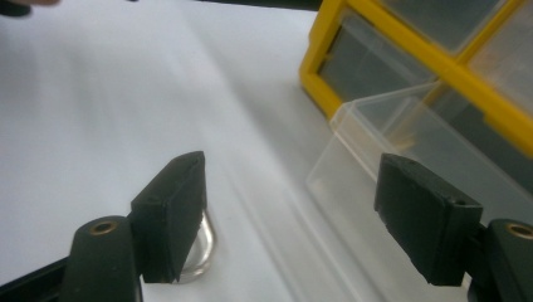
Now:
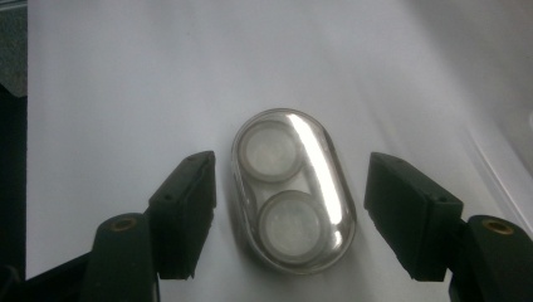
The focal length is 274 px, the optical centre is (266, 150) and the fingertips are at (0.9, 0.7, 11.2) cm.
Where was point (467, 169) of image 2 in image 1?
[290, 218]
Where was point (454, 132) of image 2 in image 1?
[281, 195]
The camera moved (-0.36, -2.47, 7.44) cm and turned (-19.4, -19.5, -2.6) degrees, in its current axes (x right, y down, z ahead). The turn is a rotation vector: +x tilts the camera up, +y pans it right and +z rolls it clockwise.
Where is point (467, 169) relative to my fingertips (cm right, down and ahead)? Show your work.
Match in image 1: (290, 218)
Lens distortion: small
Without the rotation = (290, 218) rotated by (19.4, 19.5, 2.6) degrees = (388, 128)
Parallax in x = 388 - 467 = -79 px
Pixels from centre = 388 - 266 = 122 px
Depth = (focal length × move right - pixels from centre × move ahead) / parallax = (274 × (-0.36) - 122 × 7.44) / (-79) = (-98.64 - 907.68) / (-79) = -1006.32 / (-79) = 12.7 cm
Right of the camera = (x - centre x) × depth / focal length = (467 - 266) × 12.7 / 274 = 9.3 cm
Down from the camera = (y - centre y) × depth / focal length = (169 - 150) × 12.7 / 274 = 0.9 cm
Offset = (right, down, depth) - fingertips = (9.3, 0.9, 12.7) - (0.9, 0.7, 11.2) = (8.4, 0.2, 1.5) cm
Between the fingers? no
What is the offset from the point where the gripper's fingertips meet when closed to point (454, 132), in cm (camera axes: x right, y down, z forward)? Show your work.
Match in image 1: (281, 195)
Lens distortion: small
Without the rotation = (281, 195) rotated by (19.4, 19.5, 2.6) degrees = (381, 103)
Parallax in x = 381 - 454 = -73 px
Pixels from centre = 381 - 266 = 115 px
Depth = (focal length × move right - pixels from centre × move ahead) / parallax = (274 × (-0.36) - 115 × 7.44) / (-73) = (-98.64 - 855.6) / (-73) = -954.24 / (-73) = 13.1 cm
Right of the camera = (x - centre x) × depth / focal length = (454 - 266) × 13.1 / 274 = 9.0 cm
Down from the camera = (y - centre y) × depth / focal length = (132 - 150) × 13.1 / 274 = -0.9 cm
Offset = (right, down, depth) - fingertips = (9.0, -0.9, 13.1) - (0.9, 0.7, 11.2) = (8.1, -1.6, 1.9) cm
Between the fingers? no
